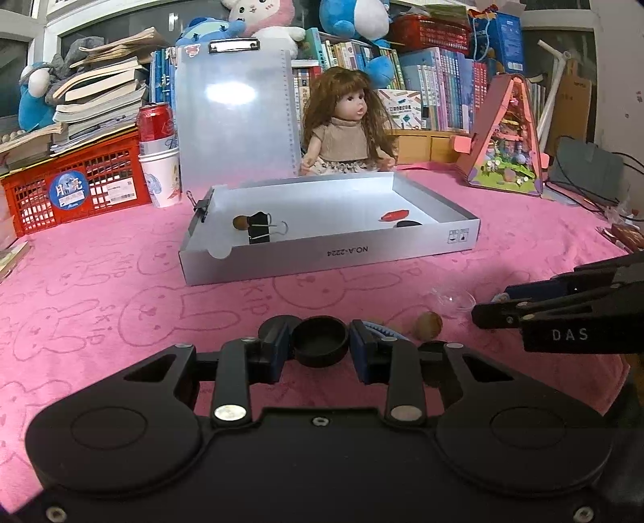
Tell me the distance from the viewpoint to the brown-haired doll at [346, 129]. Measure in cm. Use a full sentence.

In camera coordinates, the brown-haired doll at [346, 129] has a depth of 52.9 centimeters.

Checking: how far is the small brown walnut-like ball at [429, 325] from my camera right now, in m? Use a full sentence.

Relative to the camera, the small brown walnut-like ball at [429, 325] sits at a depth of 0.184 meters.

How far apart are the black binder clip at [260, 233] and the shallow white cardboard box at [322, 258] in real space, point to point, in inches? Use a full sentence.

A straight line from the black binder clip at [260, 233] to the shallow white cardboard box at [322, 258] would be 3.4 inches long.

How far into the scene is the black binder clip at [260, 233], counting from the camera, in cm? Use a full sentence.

From the lens, the black binder clip at [260, 233] is about 31.6 centimeters away.

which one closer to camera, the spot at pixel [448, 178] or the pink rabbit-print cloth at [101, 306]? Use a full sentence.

Of the pink rabbit-print cloth at [101, 306] and the spot at pixel [448, 178], the one nearer the lens is the pink rabbit-print cloth at [101, 306].

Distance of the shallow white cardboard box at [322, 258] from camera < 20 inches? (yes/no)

Yes

